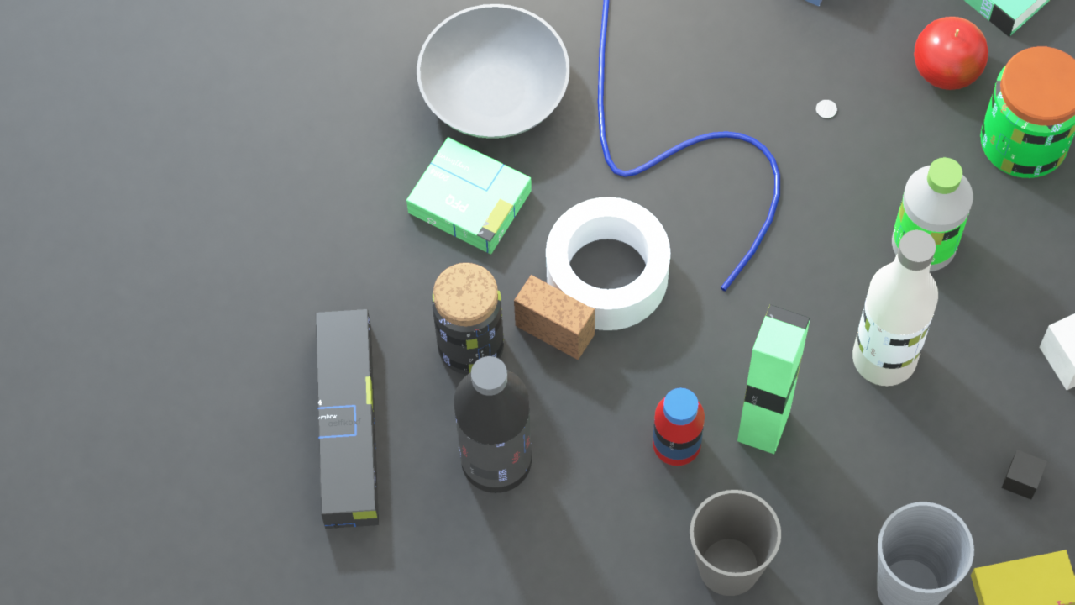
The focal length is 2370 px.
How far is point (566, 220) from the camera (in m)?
2.204
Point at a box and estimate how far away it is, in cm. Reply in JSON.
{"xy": [469, 195], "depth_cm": 224.0}
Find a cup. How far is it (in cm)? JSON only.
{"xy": [734, 540], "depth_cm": 211.6}
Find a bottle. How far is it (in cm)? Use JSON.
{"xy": [678, 428], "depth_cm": 208.4}
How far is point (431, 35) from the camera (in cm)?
229.5
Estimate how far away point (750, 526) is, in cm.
208.4
